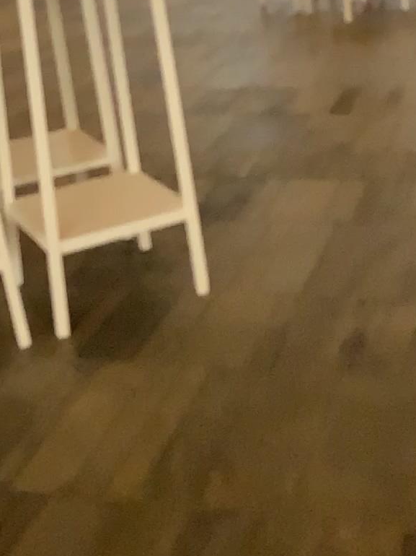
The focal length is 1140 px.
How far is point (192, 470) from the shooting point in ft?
8.80

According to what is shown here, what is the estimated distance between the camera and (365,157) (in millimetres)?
4629

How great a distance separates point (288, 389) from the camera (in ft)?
9.77

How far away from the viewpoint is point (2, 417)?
297 centimetres

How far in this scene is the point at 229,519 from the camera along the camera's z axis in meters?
2.50

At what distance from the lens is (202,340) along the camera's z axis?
3266mm

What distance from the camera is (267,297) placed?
3496 mm

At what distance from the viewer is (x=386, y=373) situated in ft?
9.85
